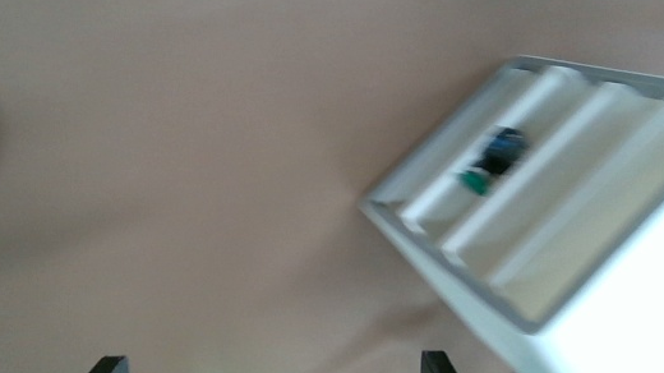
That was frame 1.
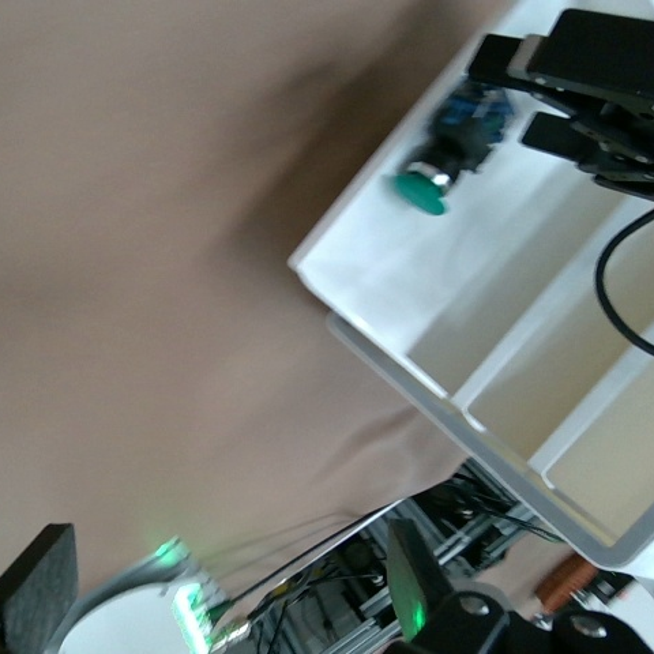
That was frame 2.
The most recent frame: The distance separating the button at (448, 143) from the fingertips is 27.9 cm.
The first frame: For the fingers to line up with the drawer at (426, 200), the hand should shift 13.9 cm to the right.
